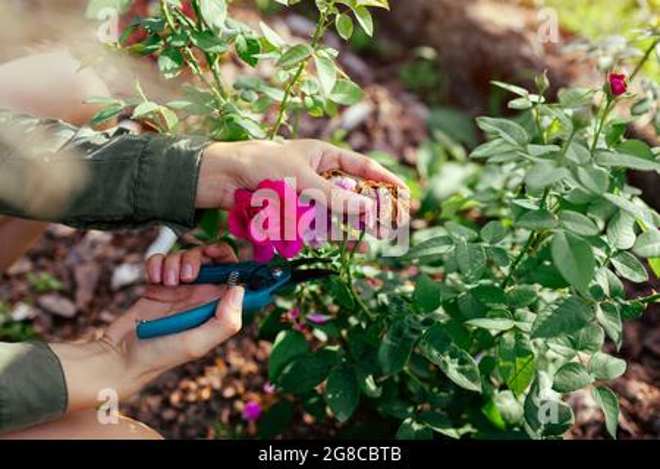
Operator: Estimate how far from the lens the green sleeve cuff seen at [169, 181] is.
Robot: In camera coordinates, the green sleeve cuff seen at [169, 181] has a depth of 102.7 cm.
Operator: Distance of the blue shear handle seen at [197, 315] from the lens?
Robot: The camera's distance to the blue shear handle seen at [197, 315] comes out to 104.0 cm.
Operator: So how far away from us is the pruning shears in this picture?
Robot: From the lens, the pruning shears are about 108.9 cm away.
Operator: Work out how far pixel [113, 201] is from the camera's viewpoint.
Robot: By my estimate, pixel [113, 201] is 104.8 cm from the camera.
Operator: From the viewpoint of this shot, is pixel [433, 396] under 200 cm away? Reply YES or NO.
Robot: YES.
